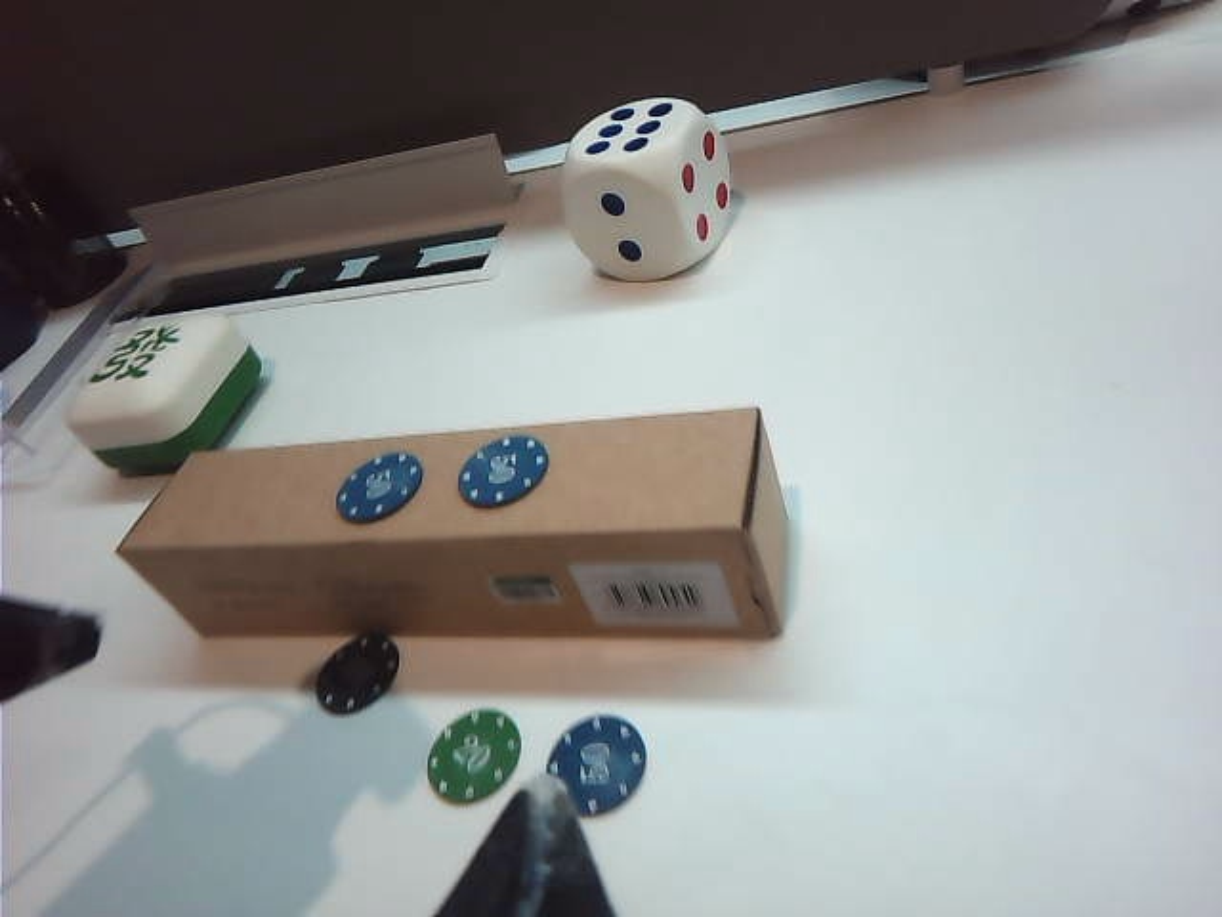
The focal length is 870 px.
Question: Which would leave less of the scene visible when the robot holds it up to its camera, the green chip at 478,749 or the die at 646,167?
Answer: The die.

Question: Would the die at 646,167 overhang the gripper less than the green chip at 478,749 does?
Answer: No.

